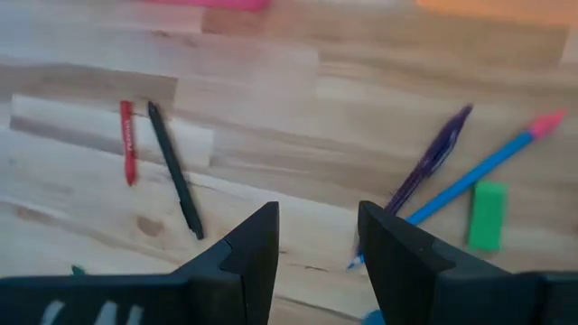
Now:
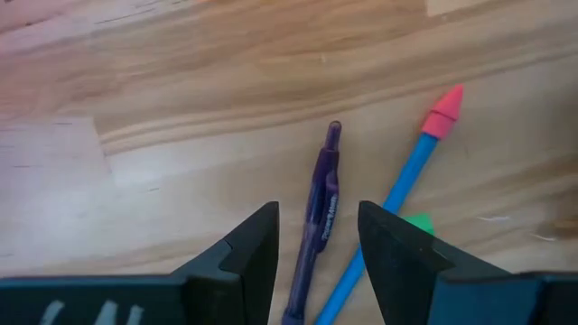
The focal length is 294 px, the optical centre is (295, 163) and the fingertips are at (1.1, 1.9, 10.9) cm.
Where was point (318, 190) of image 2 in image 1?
[440, 140]
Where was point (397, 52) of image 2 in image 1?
[530, 77]
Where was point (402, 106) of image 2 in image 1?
[519, 111]
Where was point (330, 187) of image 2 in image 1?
[452, 139]
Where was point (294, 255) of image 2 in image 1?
[405, 176]
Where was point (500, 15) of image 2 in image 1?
out of view
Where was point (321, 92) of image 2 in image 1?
[467, 84]
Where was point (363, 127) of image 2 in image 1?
[487, 115]
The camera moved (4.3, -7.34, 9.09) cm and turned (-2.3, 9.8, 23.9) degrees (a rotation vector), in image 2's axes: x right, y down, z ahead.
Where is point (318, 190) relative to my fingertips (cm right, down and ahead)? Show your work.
In image 1: (440, 140)
Lens distortion: small
Without the rotation = (440, 140) rotated by (2.3, -9.8, -23.9) degrees = (362, 86)
Shift in y = 86 - 190 = -104 px
Pixels from centre = 86 - 163 = -77 px
Depth = (focal length · move down - pixels from centre · move ahead) / shift = (294 · (-7.34) - (-77) · 9.09) / (-104) = (-2157.96 - (-699.93)) / (-104) = -1458.03 / (-104) = 14.0 cm
Right of the camera = (x - centre x) · depth / focal length = (318 - 295) · 14.0 / 294 = 1.1 cm
Down from the camera = (y - centre y) · depth / focal length = (190 - 163) · 14.0 / 294 = 1.3 cm
Offset = (right, down, depth) - fingertips = (1.1, 1.3, 14.0) - (1.1, 1.9, 10.9) = (0.0, -0.6, 3.1) cm
If I closed now, would that point be between the fingertips? no
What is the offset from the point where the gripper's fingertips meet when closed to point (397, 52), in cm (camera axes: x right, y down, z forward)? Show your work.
In image 1: (530, 77)
Lens distortion: small
Without the rotation = (530, 77) rotated by (2.3, -9.8, -23.9) degrees = (411, 2)
Shift in y = 2 - 52 = -50 px
Pixels from centre = 2 - 163 = -161 px
Depth = (focal length · move down - pixels from centre · move ahead) / shift = (294 · (-7.34) - (-161) · 9.09) / (-50) = (-2157.96 - (-1463.49)) / (-50) = -694.47 / (-50) = 13.9 cm
Right of the camera = (x - centre x) · depth / focal length = (397 - 295) · 13.9 / 294 = 4.8 cm
Down from the camera = (y - centre y) · depth / focal length = (52 - 163) · 13.9 / 294 = -5.2 cm
Offset = (right, down, depth) - fingertips = (4.8, -5.2, 13.9) - (1.1, 1.9, 10.9) = (3.7, -7.1, 3.0) cm
If I closed now, would that point be between the fingertips? no
